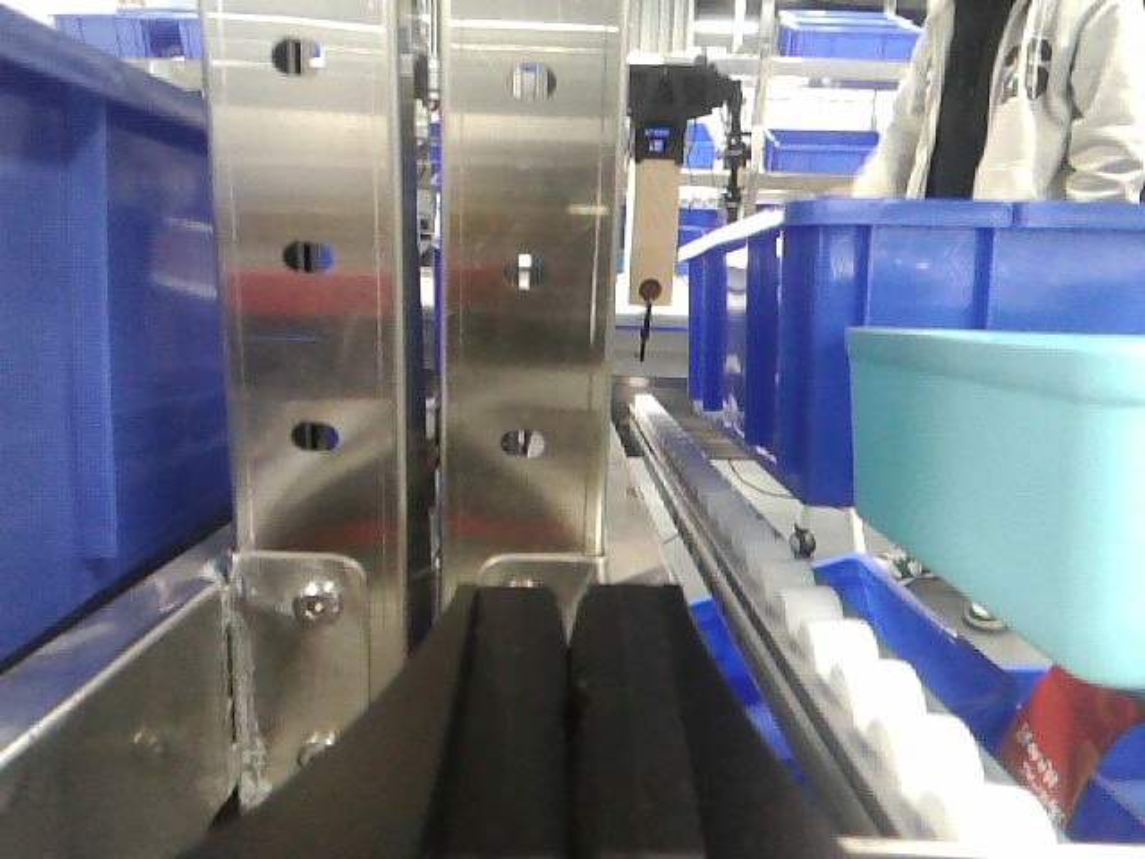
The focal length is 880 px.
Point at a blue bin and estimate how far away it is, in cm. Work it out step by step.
Location: (113, 392)
Opposite edges: (114, 61), (114, 586)
Apparent size = 586 - 61 = 525 px
Real size ~ 15.5 cm
Distance = focal length * real size / apparent size = 880 * 15.5 / 525 = 26.0 cm
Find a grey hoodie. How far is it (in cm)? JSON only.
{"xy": [1067, 90], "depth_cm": 106.2}
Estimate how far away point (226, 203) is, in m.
0.242
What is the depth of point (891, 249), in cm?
48.1
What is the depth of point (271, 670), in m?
0.265
